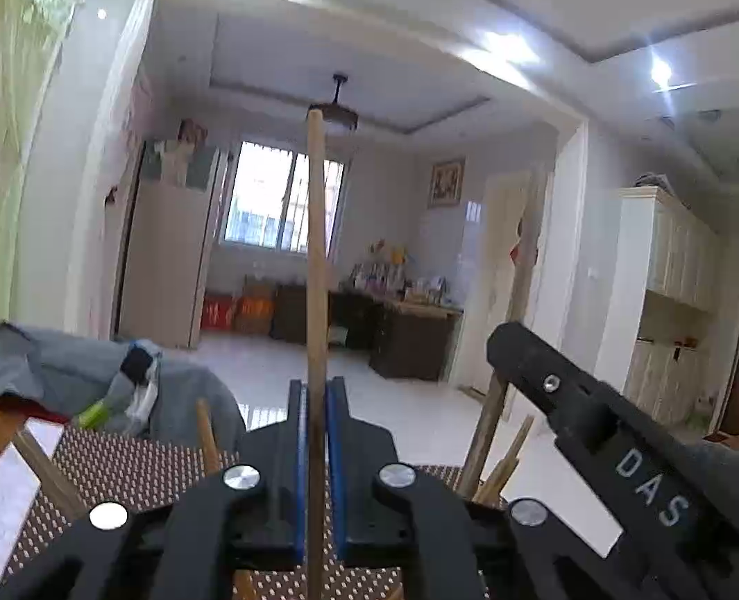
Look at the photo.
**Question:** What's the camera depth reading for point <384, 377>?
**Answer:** ~3.70 m

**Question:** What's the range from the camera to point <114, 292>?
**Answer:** ~2.87 m

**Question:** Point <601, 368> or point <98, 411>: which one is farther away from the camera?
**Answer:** point <601, 368>

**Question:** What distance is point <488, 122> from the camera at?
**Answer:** ~3.60 m

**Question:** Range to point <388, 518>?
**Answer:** ~0.07 m

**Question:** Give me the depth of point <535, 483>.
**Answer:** ~2.01 m

